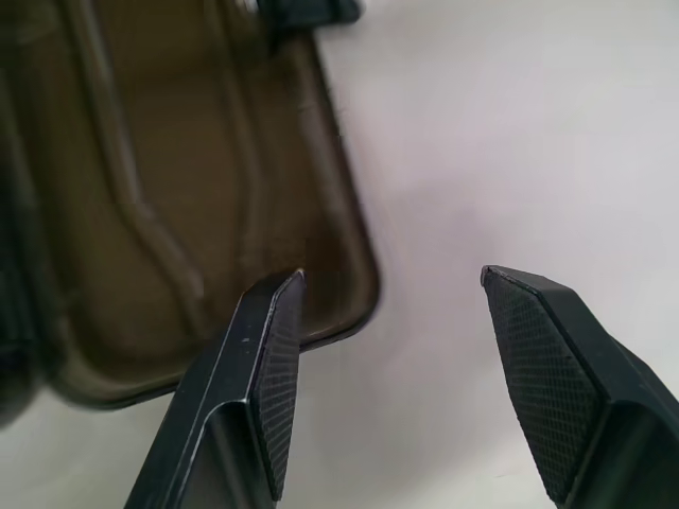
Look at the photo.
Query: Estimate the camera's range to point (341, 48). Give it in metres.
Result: Depth: 0.126 metres.
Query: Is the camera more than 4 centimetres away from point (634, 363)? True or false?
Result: true
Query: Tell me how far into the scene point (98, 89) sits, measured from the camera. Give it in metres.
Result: About 0.110 metres from the camera.
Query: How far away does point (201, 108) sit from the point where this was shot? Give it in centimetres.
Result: The depth is 11.5 centimetres.
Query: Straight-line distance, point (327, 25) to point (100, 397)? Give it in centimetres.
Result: Best guess: 11.7 centimetres.
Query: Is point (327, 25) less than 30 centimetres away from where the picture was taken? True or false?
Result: true
